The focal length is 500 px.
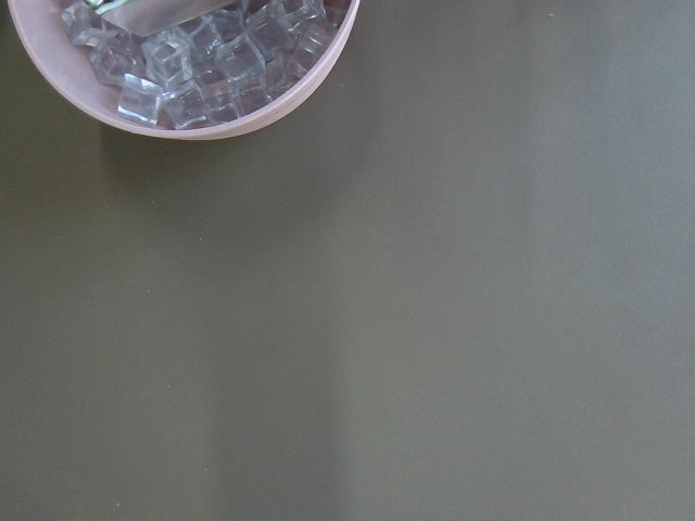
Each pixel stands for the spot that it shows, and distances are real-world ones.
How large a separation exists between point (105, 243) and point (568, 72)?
34.0cm

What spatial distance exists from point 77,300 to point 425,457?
0.885ft

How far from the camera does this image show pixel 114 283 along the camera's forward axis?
0.359m

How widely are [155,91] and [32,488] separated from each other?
0.300m

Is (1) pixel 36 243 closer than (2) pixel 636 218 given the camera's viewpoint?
No

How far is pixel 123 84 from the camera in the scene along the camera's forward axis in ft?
0.969

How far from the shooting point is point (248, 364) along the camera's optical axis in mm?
352

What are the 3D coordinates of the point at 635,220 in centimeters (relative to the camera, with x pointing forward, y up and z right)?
(33.1, 2.5, 18.9)

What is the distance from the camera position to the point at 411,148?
0.342m

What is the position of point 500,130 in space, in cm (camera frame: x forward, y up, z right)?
(33.7, 8.6, 10.1)

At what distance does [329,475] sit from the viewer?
0.349m

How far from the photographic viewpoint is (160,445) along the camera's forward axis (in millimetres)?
358

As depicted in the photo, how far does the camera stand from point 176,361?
35.6cm

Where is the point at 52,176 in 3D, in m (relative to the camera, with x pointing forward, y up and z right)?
(0.362, 0.060, -0.214)

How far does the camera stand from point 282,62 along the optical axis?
11.55 inches

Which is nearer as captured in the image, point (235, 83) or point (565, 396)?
point (235, 83)

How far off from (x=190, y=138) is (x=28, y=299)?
0.197 m

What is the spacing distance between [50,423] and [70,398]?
0.079ft

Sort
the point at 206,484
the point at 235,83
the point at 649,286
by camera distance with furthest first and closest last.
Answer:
the point at 206,484
the point at 649,286
the point at 235,83

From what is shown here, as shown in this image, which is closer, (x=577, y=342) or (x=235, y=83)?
(x=235, y=83)

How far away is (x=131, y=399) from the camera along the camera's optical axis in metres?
0.359

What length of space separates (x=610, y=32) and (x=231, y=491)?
40.6cm

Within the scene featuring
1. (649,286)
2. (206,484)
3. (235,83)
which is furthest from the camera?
(206,484)
